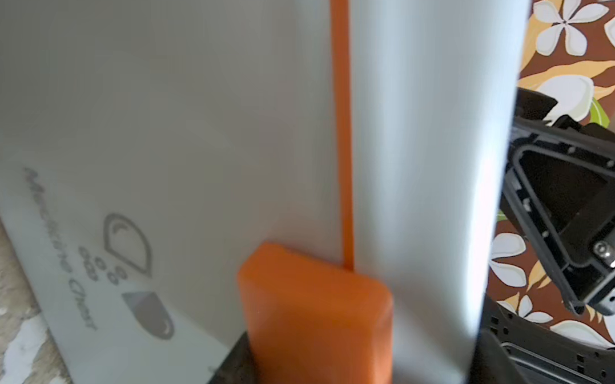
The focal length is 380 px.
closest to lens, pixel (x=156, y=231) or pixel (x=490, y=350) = Pixel (x=490, y=350)
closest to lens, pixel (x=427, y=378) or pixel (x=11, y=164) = Pixel (x=427, y=378)
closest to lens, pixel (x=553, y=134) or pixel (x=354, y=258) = Pixel (x=354, y=258)
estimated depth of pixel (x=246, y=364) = 0.090 m
